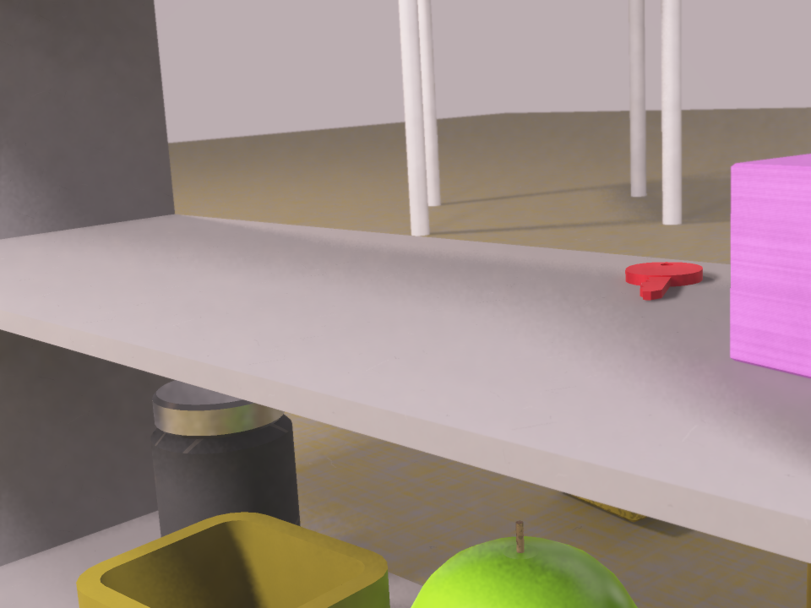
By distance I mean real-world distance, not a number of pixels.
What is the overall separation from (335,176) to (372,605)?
247.3 cm

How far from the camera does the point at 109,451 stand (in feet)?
1.907

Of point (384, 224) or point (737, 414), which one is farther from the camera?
point (384, 224)

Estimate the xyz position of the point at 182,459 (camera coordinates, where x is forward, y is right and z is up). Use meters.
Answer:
(0.457, -0.094, -0.066)

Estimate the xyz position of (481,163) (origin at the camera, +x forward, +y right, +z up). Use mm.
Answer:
(2934, 207, 380)

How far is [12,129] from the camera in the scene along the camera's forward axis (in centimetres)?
52.5

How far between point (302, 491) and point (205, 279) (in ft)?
0.934

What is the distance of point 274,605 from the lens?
0.422 metres

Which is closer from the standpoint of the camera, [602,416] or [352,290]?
[602,416]

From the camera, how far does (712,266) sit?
0.354 meters

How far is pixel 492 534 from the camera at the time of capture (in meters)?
0.566

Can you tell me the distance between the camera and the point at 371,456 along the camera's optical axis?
69.4cm

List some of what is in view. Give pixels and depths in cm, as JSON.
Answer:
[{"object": "key", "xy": [662, 277], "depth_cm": 32.5}]

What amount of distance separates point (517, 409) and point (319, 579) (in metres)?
0.209

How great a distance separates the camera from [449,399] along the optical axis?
0.736ft

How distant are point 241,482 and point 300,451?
10.00 inches

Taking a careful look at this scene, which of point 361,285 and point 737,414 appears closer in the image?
point 737,414

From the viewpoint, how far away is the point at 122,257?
445 mm
